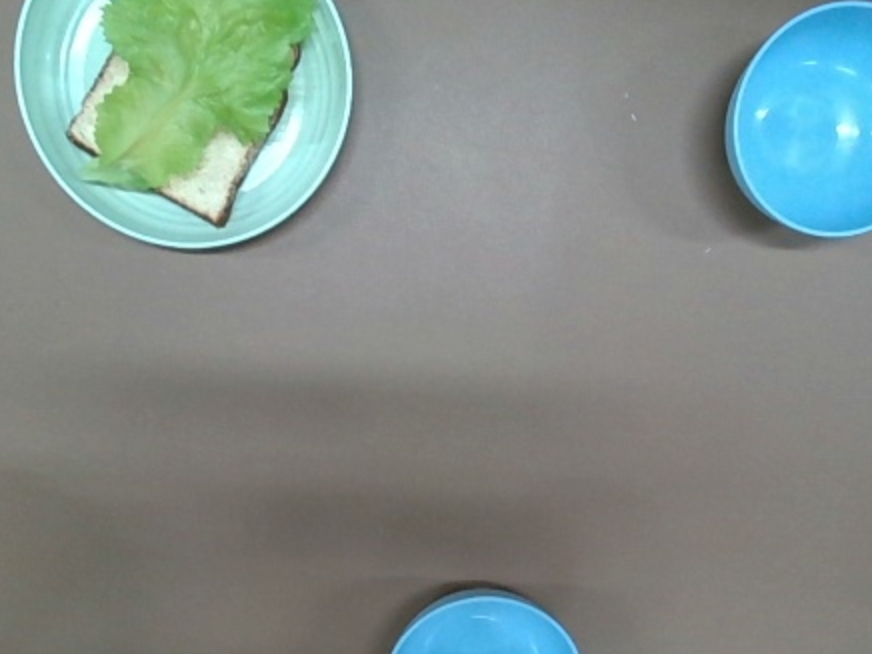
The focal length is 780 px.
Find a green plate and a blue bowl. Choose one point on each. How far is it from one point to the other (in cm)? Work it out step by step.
Green plate: pixel (61, 47), depth ≈ 47.1 cm
Blue bowl: pixel (839, 127), depth ≈ 49.8 cm
Gap across the image ≈ 49.3 cm
Depth gap = 49.8 − 47.1 = 2.7 cm
Straight-line distance = √(gap across the image² + depth gap²) = √(49.3² + 2.7²) = 49.4 cm
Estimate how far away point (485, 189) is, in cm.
50.5
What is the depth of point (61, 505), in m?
0.53
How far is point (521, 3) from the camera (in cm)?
48.5
